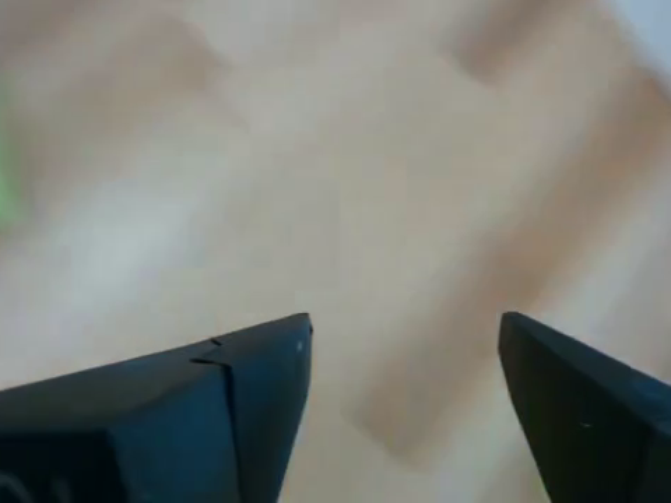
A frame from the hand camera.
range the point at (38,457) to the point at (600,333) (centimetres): 22
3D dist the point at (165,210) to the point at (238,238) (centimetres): 3
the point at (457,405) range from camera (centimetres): 19
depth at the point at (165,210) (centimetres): 18
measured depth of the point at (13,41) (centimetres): 19
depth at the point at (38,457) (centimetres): 4
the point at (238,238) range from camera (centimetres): 19
